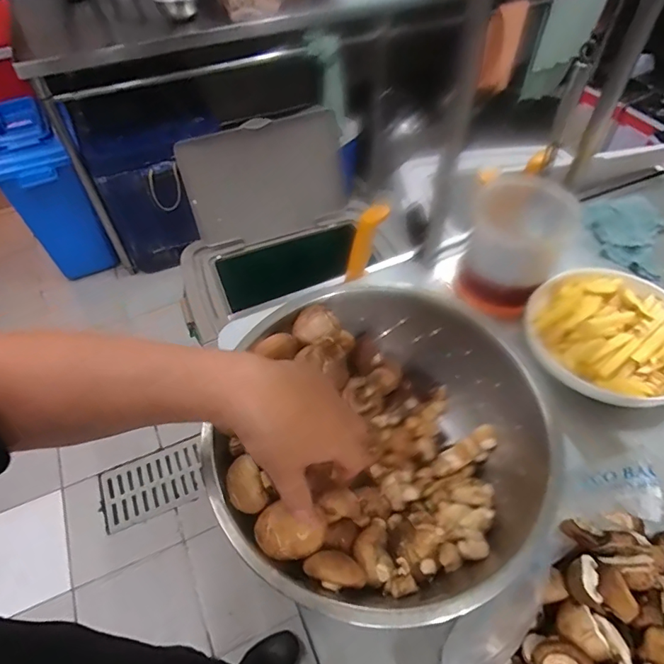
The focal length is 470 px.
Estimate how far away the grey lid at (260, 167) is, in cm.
104.6
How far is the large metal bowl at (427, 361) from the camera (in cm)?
47.3
